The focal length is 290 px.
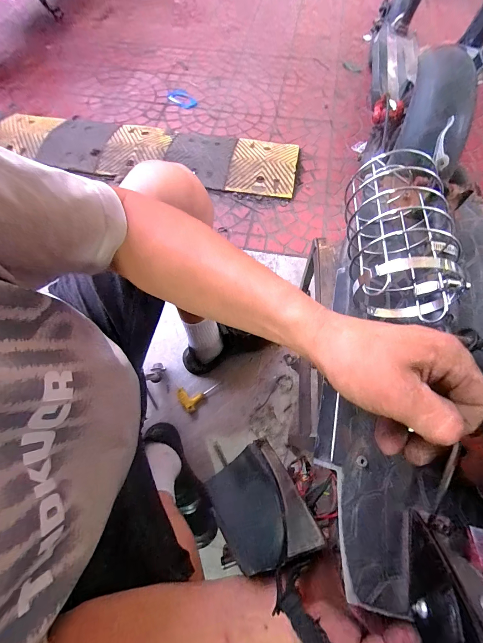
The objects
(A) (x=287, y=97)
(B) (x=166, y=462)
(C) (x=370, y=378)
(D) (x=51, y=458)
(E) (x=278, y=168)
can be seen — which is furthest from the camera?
(A) (x=287, y=97)

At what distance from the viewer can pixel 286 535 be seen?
0.301 m

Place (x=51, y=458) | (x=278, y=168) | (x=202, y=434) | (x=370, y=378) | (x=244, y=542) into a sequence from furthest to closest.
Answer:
(x=278, y=168)
(x=202, y=434)
(x=244, y=542)
(x=51, y=458)
(x=370, y=378)

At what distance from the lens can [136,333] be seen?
49.2cm

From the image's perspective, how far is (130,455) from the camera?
1.389 ft

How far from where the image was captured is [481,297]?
0.364 metres

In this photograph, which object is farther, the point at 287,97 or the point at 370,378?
the point at 287,97

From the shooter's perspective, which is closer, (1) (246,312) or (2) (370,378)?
(2) (370,378)

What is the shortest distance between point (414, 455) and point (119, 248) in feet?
1.020

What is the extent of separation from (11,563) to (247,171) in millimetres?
1117

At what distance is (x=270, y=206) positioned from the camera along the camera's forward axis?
995 mm

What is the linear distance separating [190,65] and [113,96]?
0.467m

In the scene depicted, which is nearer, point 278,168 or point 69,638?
point 69,638

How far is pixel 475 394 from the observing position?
18.9cm

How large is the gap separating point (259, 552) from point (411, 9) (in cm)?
182.2

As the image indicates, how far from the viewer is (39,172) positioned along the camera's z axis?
0.216 metres

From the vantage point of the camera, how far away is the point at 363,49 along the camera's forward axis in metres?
1.466

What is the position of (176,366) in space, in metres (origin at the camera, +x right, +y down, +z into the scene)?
(-0.182, 0.126, 0.818)

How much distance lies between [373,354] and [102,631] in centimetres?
36.9

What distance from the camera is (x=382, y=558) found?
0.277 metres

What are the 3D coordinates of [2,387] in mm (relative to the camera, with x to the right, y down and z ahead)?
(-172, 47, 214)

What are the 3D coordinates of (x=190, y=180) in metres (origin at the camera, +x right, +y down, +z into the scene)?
(-0.076, -0.211, 0.423)

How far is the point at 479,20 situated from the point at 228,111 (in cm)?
88.2
